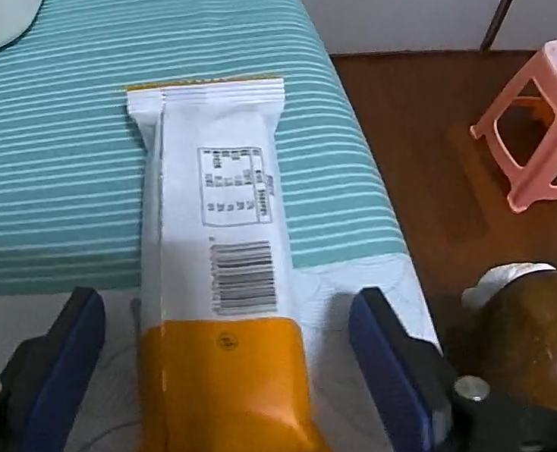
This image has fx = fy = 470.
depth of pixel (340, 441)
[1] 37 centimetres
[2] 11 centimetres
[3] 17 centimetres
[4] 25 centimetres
2
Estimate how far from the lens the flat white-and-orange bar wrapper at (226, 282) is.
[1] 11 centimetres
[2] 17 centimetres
1
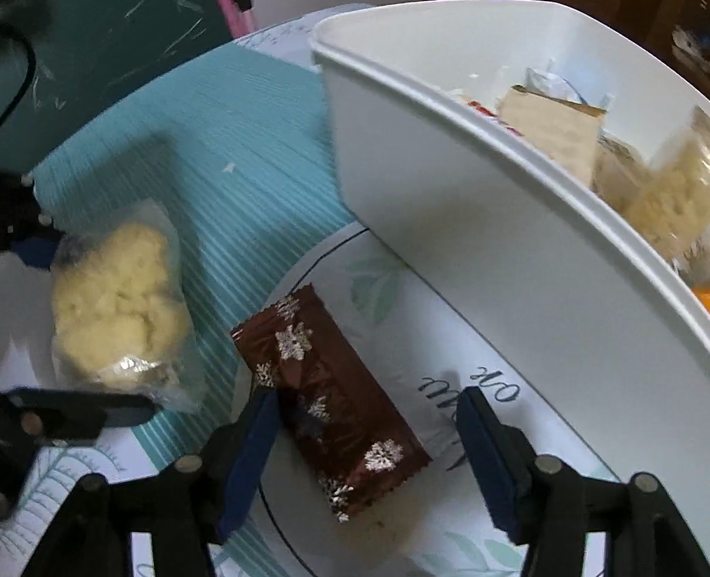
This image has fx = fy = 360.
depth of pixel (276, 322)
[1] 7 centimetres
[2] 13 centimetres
2
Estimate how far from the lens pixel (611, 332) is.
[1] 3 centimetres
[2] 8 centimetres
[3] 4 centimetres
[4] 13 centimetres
2
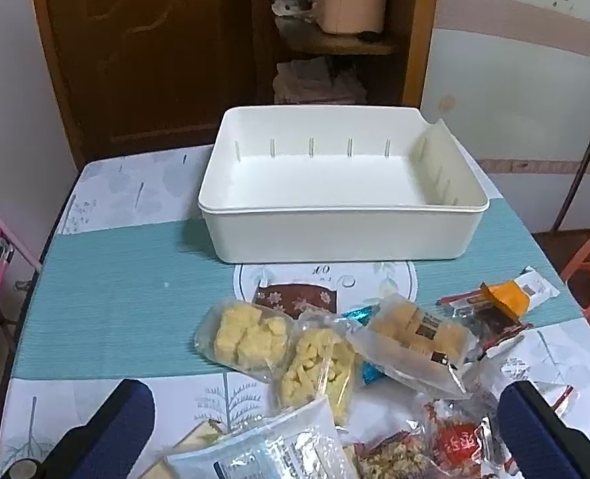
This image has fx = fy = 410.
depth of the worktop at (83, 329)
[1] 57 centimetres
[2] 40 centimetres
2
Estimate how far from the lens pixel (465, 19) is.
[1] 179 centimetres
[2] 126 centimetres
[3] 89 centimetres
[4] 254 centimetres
3
